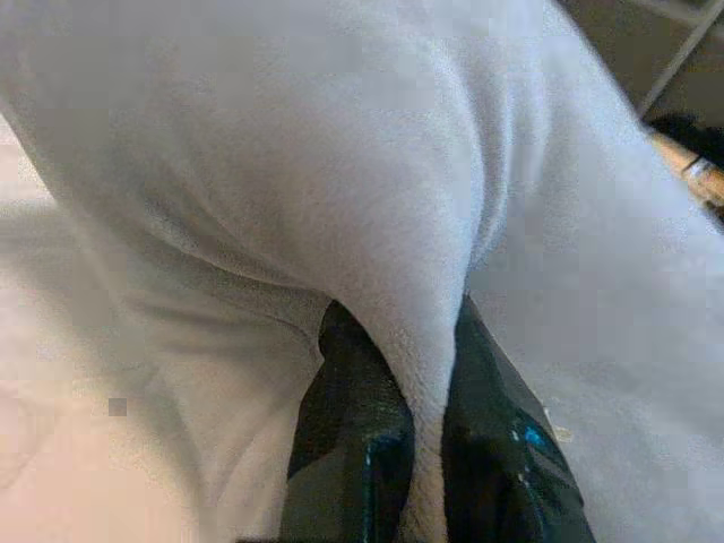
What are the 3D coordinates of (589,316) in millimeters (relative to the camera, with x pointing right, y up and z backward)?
(51, -10, -105)

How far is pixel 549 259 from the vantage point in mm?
106

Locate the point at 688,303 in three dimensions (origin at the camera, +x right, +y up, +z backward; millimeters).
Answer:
(72, -7, -103)

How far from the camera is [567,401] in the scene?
101 millimetres

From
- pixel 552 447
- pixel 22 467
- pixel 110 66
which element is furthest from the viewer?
pixel 22 467

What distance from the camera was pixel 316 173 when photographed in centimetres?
7.0

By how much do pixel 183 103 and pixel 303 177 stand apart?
0.029m

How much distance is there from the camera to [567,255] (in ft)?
0.346

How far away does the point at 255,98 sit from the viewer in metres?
0.075

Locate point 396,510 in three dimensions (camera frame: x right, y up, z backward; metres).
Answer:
(0.004, -0.031, -0.061)

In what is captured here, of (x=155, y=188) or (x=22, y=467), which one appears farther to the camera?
(x=22, y=467)

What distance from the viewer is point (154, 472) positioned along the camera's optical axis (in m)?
0.221

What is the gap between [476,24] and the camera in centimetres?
9.7

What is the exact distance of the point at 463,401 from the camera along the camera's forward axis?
0.198 feet

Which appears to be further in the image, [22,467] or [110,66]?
[22,467]

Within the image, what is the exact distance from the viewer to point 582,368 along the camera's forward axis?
10.4 centimetres

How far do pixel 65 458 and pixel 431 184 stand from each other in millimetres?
233

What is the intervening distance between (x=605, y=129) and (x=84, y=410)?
0.847ft

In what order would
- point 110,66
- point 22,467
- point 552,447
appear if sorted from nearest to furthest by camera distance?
point 552,447 < point 110,66 < point 22,467

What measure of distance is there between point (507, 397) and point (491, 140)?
57 millimetres

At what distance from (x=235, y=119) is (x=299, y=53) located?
0.049ft

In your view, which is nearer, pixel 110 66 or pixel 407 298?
pixel 407 298

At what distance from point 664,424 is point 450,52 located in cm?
8.9
